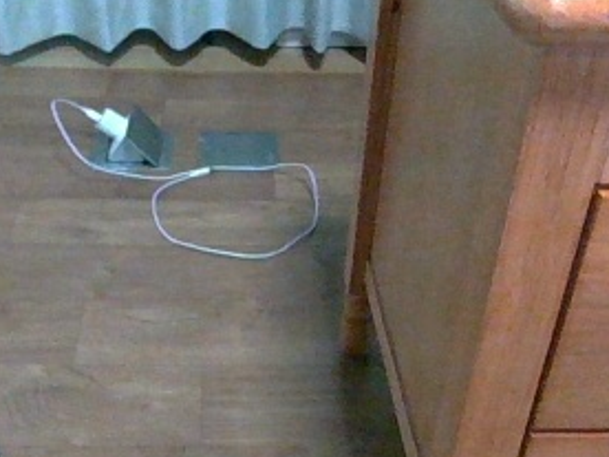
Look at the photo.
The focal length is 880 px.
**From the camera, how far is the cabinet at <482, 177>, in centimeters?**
44.2 centimeters

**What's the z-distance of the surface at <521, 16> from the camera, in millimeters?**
342 millimeters

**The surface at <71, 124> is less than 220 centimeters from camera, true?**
yes

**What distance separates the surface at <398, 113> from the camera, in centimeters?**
69.7 centimeters

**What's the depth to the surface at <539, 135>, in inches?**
15.0 inches

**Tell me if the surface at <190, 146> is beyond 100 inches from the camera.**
no

